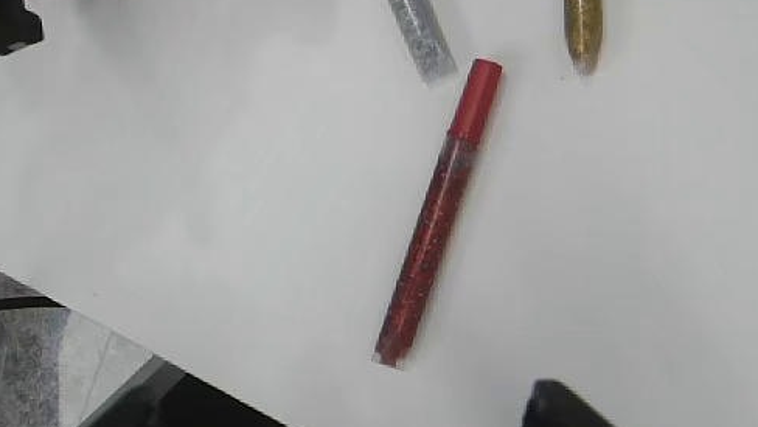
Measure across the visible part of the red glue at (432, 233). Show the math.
Physical span ≈ 12.9 cm
Edge pixels: (388, 364), (491, 61)
Apparent span = √((491 - 388)² + (364 - 61)²) = 320 px
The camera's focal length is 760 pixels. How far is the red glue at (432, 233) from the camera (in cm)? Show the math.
Distance from the camera = focal length × physical span / apparent span = 760 × 12.9 / 320 = 30.6 cm
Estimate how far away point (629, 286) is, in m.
0.297
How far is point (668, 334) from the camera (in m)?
0.293
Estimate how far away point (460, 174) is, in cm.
30.7
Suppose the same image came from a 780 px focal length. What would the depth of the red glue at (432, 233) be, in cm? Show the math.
Distance from the camera = focal length × physical span / apparent span = 780 × 12.9 / 320 = 31.4 cm
